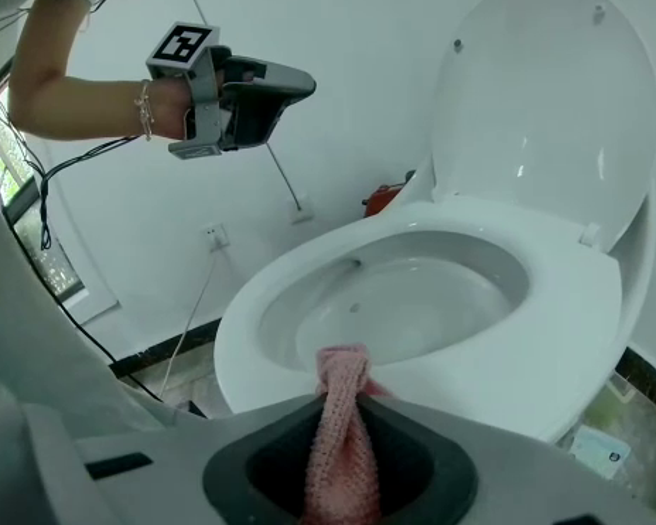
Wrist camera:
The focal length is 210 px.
How far from the camera would you say the spot at pixel [324, 113] is? Answer in a sentence.
Answer:
Relative to the camera, the spot at pixel [324, 113] sits at a depth of 0.771 m.
Looking at this photo, is the spot at pixel [231, 154] or the pink knitted cloth at pixel [341, 449] farther from where the picture was taken? Answer in a sentence.
Answer:
Comparing how far the spot at pixel [231, 154] and the pink knitted cloth at pixel [341, 449] are from the camera, the farther is the spot at pixel [231, 154].
What is the depth value of the spot at pixel [180, 152]? Answer in a sentence.
Answer:
The depth at the spot at pixel [180, 152] is 0.213 m.
Could you estimate how far the spot at pixel [198, 263] is from the camera? Answer in a sentence.
Answer:
Looking through the camera, the spot at pixel [198, 263] is about 0.788 m away.
the depth at the spot at pixel [366, 340]? Answer in a sentence.
Answer:
The spot at pixel [366, 340] is at a depth of 0.322 m.
